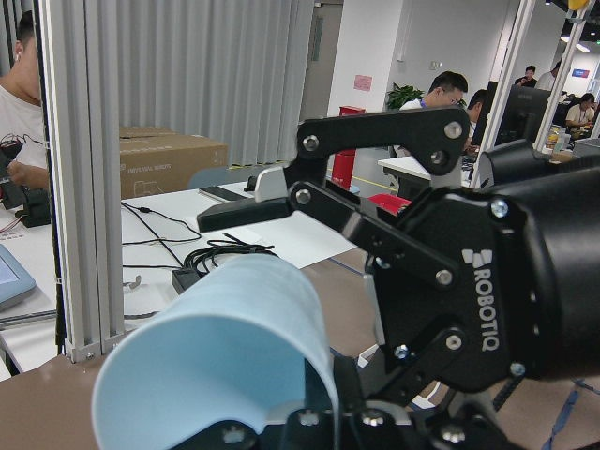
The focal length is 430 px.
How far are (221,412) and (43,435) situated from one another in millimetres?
370

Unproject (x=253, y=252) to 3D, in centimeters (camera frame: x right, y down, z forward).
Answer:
(-11.6, 6.1, 103.3)

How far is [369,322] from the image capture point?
70.7cm

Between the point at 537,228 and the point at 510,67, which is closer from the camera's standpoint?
the point at 537,228

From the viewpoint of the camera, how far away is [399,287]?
0.163 metres

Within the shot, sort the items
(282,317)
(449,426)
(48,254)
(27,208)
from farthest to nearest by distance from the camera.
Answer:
1. (27,208)
2. (48,254)
3. (282,317)
4. (449,426)

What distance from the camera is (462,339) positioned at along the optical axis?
15.8cm

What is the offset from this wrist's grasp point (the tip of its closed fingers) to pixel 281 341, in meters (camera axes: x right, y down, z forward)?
(-0.022, -0.004, 0.041)

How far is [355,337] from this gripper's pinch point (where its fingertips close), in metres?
0.520

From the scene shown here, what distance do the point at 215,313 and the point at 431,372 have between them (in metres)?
0.088

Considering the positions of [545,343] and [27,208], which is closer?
[545,343]

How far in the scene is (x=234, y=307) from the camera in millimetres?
131

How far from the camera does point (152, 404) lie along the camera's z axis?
15.4cm

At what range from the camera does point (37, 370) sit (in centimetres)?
50.8

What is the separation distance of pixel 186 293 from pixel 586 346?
13.3cm

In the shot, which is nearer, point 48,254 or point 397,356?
point 397,356

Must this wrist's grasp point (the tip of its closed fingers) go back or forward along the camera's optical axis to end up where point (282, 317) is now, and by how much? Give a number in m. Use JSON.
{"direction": "back", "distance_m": 0.026}

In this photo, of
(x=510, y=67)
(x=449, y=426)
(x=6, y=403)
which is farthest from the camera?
(x=510, y=67)

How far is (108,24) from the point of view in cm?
41.7

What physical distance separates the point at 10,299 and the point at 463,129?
79.9cm

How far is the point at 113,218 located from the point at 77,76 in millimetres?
156

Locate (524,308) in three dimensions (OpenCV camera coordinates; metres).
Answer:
(0.075, 0.028, 0.147)

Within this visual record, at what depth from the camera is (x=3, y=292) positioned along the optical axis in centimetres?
72.0

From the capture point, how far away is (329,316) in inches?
27.90

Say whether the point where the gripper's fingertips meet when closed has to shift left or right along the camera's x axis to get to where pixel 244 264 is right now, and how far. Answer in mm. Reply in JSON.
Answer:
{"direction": "left", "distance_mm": 37}

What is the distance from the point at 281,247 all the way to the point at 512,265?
0.959 meters

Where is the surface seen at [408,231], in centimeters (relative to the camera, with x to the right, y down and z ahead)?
(3.9, 0.2, 15.9)
